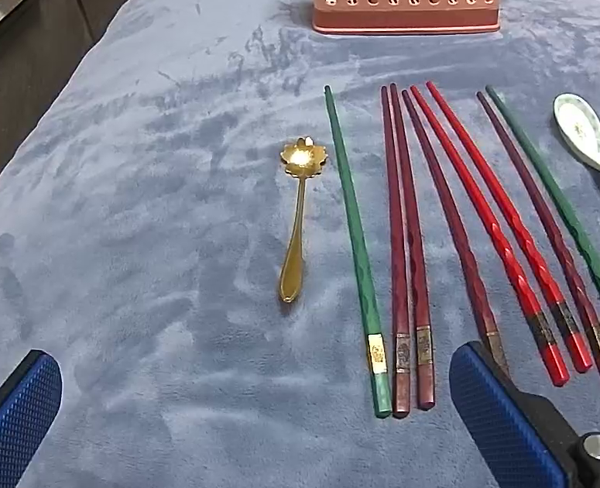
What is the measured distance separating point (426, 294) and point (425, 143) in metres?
0.115

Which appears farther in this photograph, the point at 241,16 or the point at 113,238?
the point at 241,16

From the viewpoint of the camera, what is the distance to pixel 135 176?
0.975ft

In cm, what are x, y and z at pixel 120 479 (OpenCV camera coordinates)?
(-7.8, 10.9, 18.7)

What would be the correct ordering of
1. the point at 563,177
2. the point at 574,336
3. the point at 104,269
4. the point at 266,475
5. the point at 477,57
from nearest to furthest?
the point at 266,475, the point at 574,336, the point at 104,269, the point at 563,177, the point at 477,57

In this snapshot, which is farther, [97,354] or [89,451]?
[97,354]

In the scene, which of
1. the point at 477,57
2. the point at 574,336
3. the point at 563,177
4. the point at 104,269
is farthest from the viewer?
the point at 477,57

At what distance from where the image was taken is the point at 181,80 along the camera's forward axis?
0.371 m

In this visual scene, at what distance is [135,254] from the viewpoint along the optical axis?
26.4 cm

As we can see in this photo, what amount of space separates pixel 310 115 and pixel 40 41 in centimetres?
56.1

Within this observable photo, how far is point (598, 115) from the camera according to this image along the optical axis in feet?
1.024

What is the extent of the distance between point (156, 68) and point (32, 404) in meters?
0.365

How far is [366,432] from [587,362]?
0.115m

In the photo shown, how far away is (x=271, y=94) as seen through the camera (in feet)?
1.139

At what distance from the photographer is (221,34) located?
1.379 feet

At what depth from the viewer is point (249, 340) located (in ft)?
0.753

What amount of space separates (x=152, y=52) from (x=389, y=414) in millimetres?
381

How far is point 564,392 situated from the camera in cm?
19.8

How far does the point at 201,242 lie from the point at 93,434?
12.2 cm

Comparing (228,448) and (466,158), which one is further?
(466,158)

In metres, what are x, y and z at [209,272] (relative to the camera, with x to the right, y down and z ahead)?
(-0.049, 0.015, 0.254)

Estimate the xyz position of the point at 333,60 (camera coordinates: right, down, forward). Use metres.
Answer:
(0.030, -0.151, 0.374)

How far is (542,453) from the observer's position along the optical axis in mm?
73
